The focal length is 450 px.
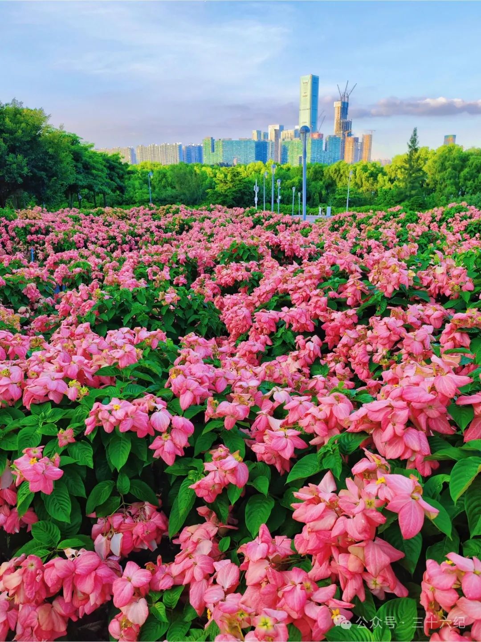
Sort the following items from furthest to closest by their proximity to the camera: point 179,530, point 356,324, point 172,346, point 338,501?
point 356,324 → point 172,346 → point 179,530 → point 338,501

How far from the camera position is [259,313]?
3.17 metres

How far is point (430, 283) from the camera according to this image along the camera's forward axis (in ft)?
10.8

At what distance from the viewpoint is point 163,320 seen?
3715 mm

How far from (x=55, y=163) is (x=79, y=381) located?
1106 inches

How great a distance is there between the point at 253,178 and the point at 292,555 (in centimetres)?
6529

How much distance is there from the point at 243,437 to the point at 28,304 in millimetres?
3942

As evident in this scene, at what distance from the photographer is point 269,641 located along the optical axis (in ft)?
3.46

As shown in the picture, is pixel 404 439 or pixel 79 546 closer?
pixel 404 439

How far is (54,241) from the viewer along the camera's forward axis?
8547 millimetres

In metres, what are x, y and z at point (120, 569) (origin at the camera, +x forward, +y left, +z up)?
(1.55, 0.42, -0.86)

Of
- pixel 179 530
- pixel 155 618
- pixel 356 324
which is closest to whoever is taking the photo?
pixel 155 618

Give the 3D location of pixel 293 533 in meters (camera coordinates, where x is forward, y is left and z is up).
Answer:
(1.49, -0.18, -0.71)

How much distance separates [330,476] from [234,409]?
44 cm

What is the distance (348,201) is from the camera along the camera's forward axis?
171 feet

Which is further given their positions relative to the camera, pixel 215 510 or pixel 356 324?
pixel 356 324

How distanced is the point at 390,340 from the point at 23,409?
190cm

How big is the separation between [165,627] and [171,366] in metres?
1.22

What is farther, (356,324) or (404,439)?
(356,324)

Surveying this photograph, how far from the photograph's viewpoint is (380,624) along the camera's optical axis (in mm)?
1104

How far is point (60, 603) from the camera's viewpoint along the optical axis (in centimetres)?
142

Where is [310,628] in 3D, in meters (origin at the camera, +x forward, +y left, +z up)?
(1.16, -0.18, -0.79)

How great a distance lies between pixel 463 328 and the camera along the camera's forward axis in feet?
7.35
